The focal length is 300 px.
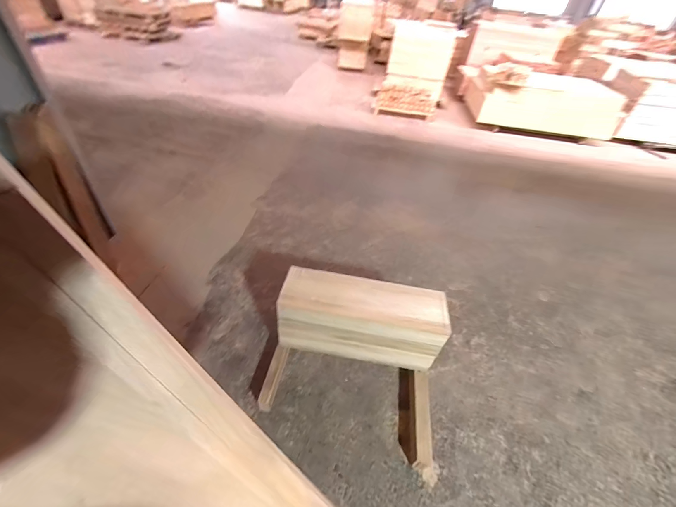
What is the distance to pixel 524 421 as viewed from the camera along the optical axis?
1368 millimetres

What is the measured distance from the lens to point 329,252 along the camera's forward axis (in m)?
2.193

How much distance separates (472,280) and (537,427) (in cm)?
95.6

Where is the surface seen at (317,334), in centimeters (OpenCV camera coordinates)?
(-9.2, 36.4, 134.2)

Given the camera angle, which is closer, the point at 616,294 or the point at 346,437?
the point at 346,437

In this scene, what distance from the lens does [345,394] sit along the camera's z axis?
1.404 metres

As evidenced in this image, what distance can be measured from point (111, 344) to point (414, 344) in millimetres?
1186

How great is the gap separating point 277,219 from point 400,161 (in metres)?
1.225

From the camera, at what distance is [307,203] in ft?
8.797

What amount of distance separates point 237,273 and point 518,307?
1.849m

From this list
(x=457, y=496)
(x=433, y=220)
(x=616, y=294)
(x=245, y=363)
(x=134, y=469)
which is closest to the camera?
(x=134, y=469)

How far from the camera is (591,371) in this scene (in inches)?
61.47

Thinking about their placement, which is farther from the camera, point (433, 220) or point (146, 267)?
point (433, 220)

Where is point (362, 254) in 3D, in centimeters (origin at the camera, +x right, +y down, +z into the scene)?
(17.5, 0.7, 215.6)

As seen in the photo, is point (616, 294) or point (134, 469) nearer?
point (134, 469)

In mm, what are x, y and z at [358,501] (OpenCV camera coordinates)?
(78, 933, 1120)

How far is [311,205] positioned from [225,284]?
42.61 inches

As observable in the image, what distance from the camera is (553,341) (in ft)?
5.680

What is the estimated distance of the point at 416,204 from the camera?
2.700 meters

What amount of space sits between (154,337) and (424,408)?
1.271 metres

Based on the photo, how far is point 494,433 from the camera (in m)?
1.320

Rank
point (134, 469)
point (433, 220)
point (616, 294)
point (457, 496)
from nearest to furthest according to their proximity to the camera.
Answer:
1. point (134, 469)
2. point (457, 496)
3. point (616, 294)
4. point (433, 220)

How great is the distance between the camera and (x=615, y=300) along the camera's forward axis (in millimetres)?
1893
